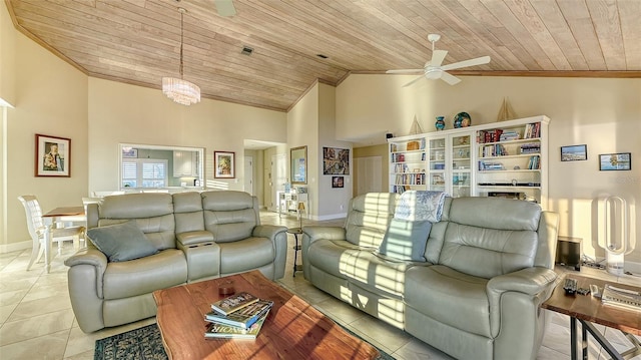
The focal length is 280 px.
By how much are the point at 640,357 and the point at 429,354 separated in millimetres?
1429

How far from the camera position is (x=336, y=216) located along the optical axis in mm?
7906

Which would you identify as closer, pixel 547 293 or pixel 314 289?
pixel 547 293

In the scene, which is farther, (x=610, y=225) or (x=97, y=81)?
(x=97, y=81)

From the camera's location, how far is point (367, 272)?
7.65 ft

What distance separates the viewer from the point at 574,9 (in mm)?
2400

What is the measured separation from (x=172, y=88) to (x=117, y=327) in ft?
10.1

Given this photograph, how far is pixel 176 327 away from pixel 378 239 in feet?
6.48

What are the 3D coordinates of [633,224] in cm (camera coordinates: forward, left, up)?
(366, -410, -58)

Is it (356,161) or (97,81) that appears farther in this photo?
(356,161)

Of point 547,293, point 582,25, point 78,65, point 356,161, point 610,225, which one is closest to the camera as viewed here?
point 547,293

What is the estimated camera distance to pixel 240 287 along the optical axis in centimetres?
203

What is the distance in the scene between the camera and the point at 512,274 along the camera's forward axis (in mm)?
1725

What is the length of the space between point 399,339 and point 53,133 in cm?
661

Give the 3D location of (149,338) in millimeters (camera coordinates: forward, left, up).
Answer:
(2127, 1297, -1202)

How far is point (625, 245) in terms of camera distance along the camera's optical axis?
3.68 m

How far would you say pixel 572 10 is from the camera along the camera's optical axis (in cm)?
242

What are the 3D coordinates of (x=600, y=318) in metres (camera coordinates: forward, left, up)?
(1.29, -1.29, -0.64)

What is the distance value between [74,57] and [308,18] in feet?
15.6

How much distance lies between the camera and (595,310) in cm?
136

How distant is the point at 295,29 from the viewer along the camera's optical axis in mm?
4641

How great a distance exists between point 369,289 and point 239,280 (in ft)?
3.45

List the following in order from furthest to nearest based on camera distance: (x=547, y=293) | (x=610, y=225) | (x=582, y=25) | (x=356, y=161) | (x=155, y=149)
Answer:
(x=356, y=161)
(x=155, y=149)
(x=610, y=225)
(x=582, y=25)
(x=547, y=293)
